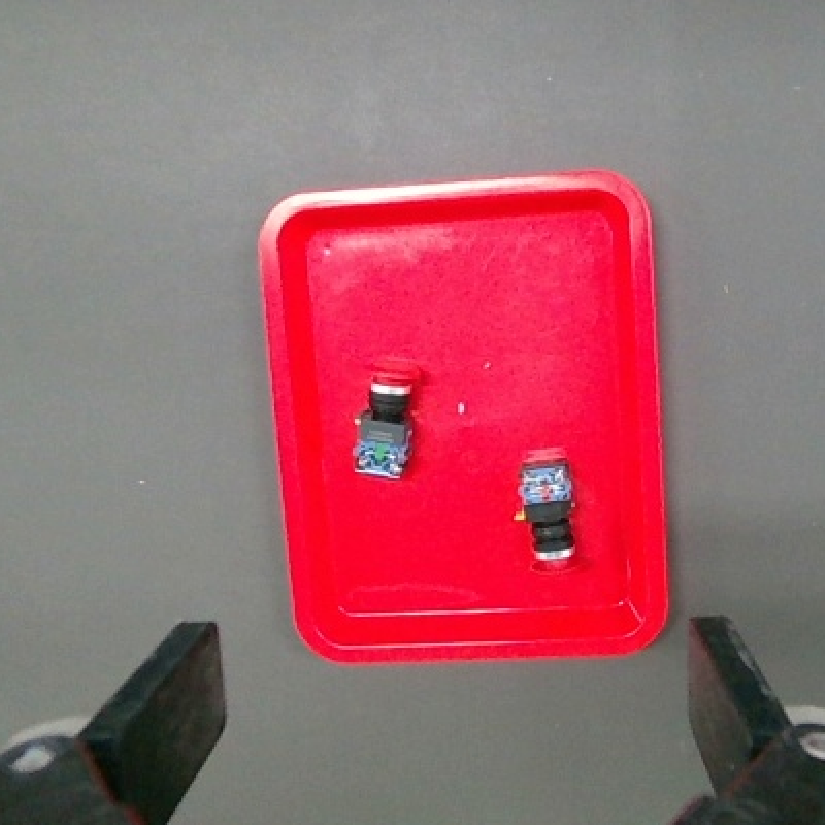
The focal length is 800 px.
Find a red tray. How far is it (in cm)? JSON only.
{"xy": [510, 287], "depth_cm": 56.2}
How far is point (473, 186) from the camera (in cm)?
54.4
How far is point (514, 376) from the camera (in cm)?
56.9
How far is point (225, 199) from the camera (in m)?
0.570
